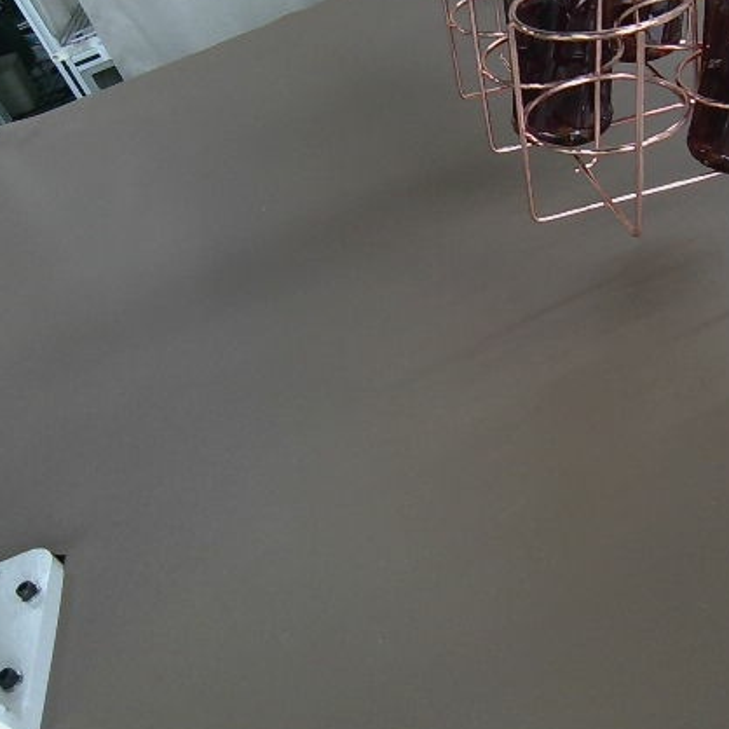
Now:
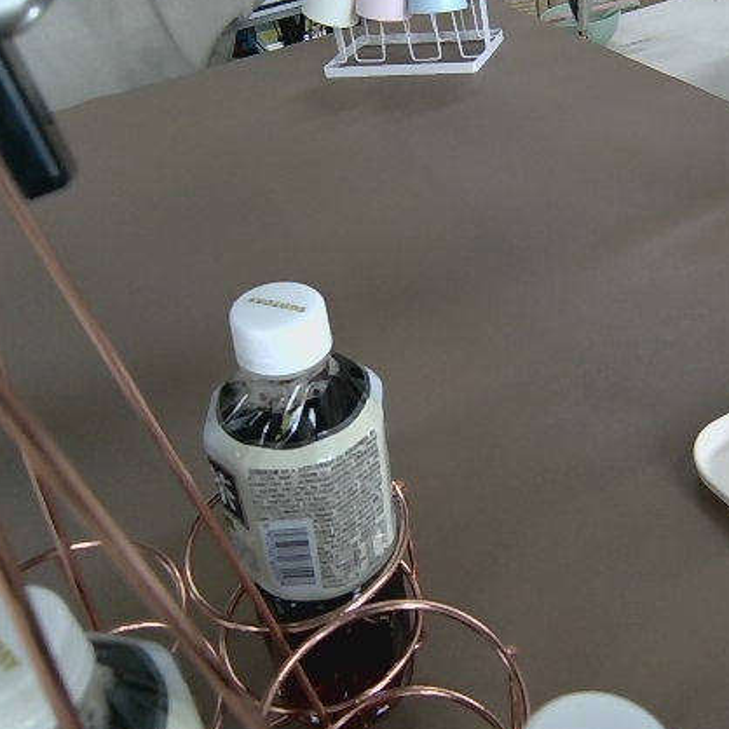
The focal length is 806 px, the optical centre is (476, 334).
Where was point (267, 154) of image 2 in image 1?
[441, 41]
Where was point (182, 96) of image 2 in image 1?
[363, 3]
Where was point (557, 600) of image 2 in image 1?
[691, 340]
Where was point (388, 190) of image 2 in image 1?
hidden
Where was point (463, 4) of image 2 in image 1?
out of view
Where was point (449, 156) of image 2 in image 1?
hidden
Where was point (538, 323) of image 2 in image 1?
[683, 149]
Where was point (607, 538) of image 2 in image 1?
out of view
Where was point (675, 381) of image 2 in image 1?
out of view
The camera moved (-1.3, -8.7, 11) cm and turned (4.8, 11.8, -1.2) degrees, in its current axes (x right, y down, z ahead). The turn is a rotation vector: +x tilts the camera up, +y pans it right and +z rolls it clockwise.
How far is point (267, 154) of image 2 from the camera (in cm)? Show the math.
In image 1: (441, 41)
Lens distortion: small
Corrected for the turn = (441, 41) rotated by (-4.8, -11.8, 1.2) degrees = (280, 106)
Parallax in y = 106 - 154 = -48 px
Pixels from centre = 106 - 334 = -228 px
Depth = (focal length * move down - pixels from centre * move ahead) / parallax = (806 * (-8.7) - (-228) * 11) / (-48) = (-7012.2 - (-2508)) / (-48) = -4504.2 / (-48) = 93.8 cm
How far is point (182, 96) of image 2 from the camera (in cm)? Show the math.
In image 1: (363, 3)
Lens distortion: small
Corrected for the turn = (363, 3) rotated by (-4.8, -11.8, 1.2) degrees = (199, 61)
Parallax in y = 61 - 96 = -35 px
Pixels from centre = 61 - 334 = -273 px
Depth = (focal length * move down - pixels from centre * move ahead) / parallax = (806 * (-8.7) - (-273) * 11) / (-35) = (-7012.2 - (-3003)) / (-35) = -4009.2 / (-35) = 114.5 cm
